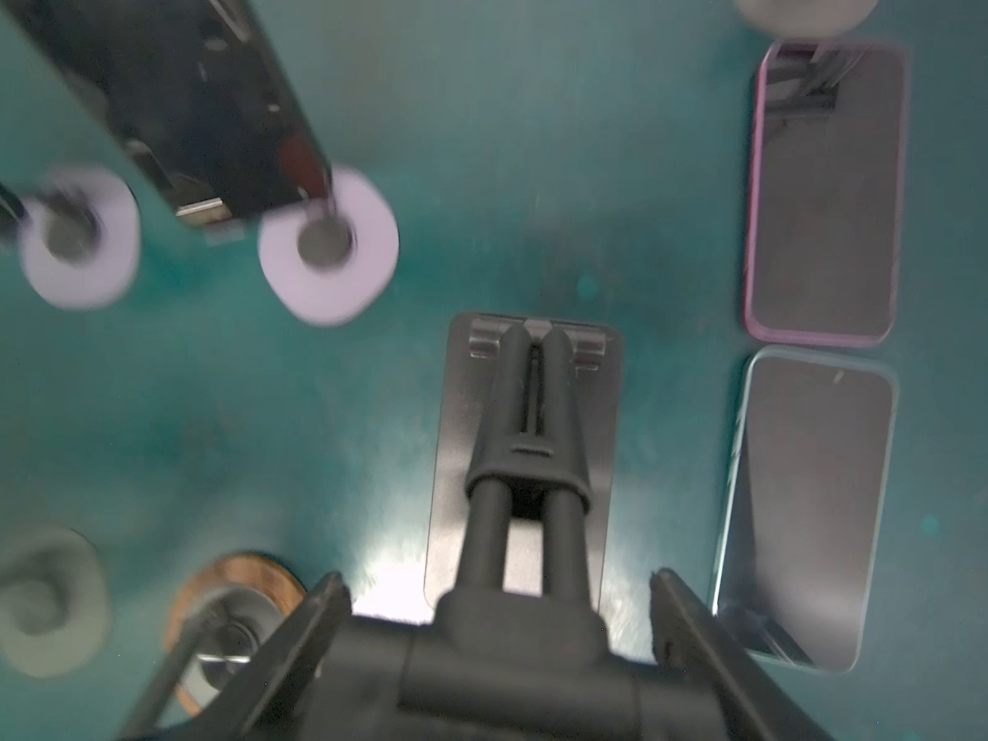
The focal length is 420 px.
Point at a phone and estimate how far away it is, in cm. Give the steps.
Location: (832, 88)
Endpoints: (816, 344), (835, 41)
Apparent size = √((835 - 816)² + (344 - 41)²) = 304 px
Real size ≈ 15.7 cm
Distance from the camera = focal length · real size / apparent size = 420 · 15.7 / 304 = 21.7 cm
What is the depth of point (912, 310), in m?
0.220
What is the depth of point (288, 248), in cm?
25.7
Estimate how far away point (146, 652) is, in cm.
25.5
